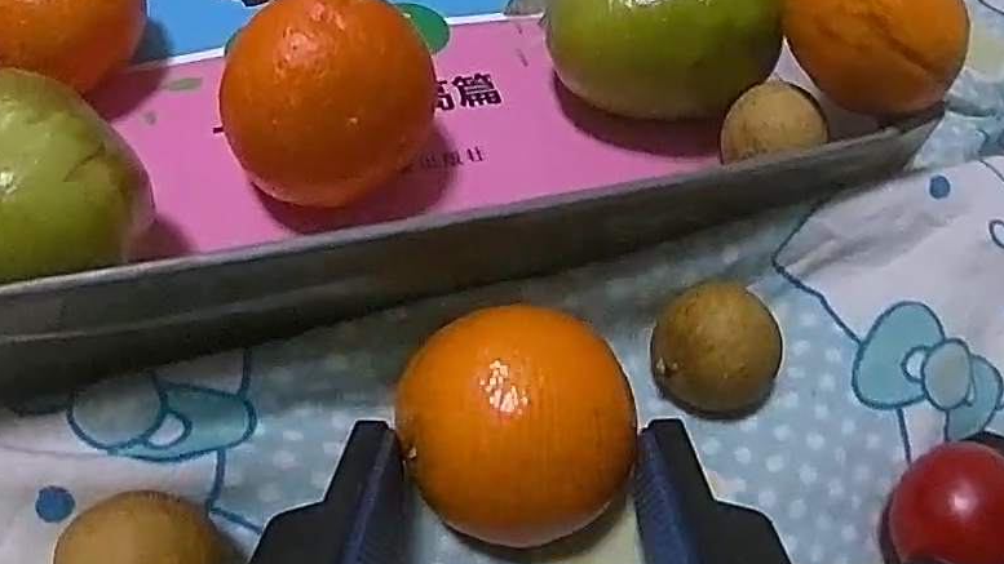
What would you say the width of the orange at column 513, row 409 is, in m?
0.035 m

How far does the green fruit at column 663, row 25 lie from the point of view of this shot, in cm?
15.2 cm

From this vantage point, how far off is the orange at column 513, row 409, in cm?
10.8 cm

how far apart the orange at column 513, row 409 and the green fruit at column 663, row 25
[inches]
3.3 in

